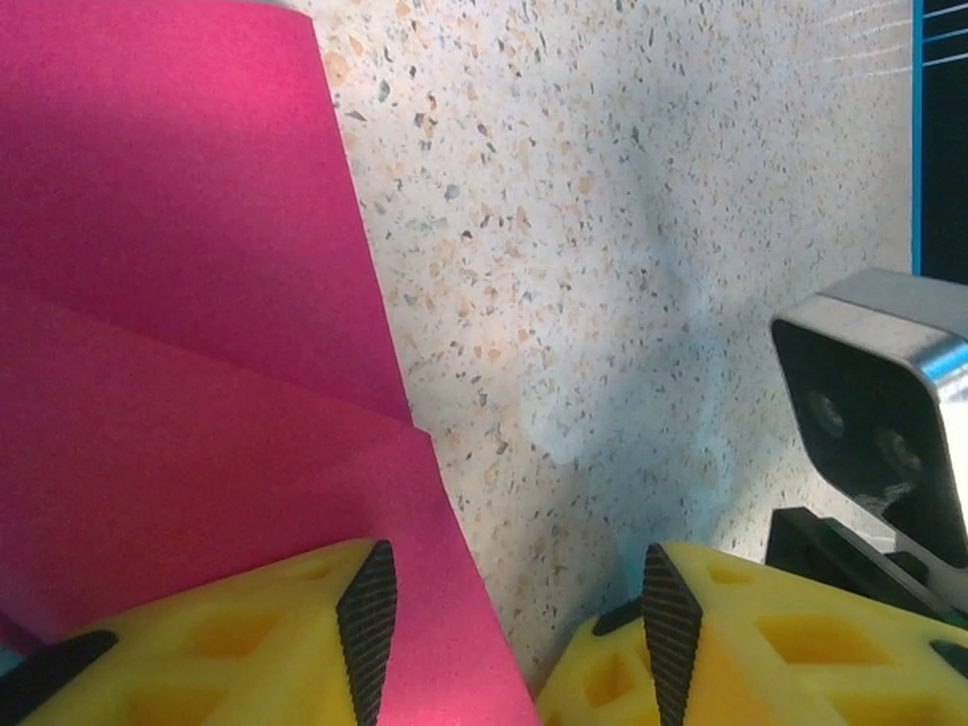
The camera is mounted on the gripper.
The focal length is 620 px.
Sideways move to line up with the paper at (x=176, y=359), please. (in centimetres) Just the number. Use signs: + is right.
-4.0
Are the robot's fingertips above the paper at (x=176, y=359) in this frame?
no
